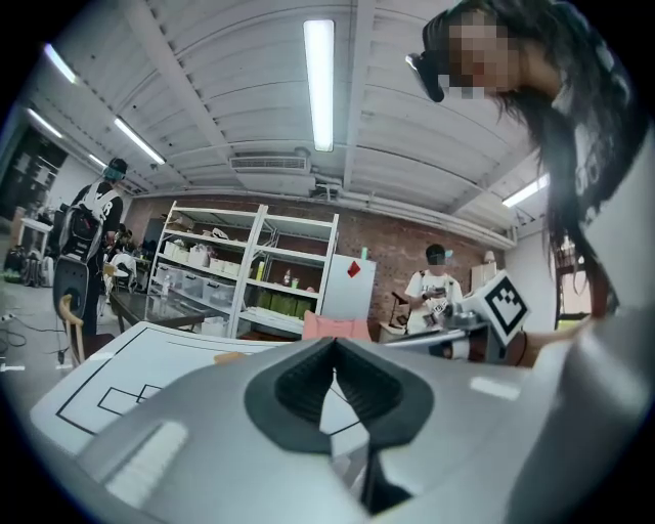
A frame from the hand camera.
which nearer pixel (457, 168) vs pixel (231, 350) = pixel (231, 350)
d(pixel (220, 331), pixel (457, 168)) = 3.8 meters
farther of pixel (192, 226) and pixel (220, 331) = pixel (192, 226)
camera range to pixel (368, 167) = 2.0 meters
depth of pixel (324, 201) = 2.5 meters
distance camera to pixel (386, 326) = 2.0 meters
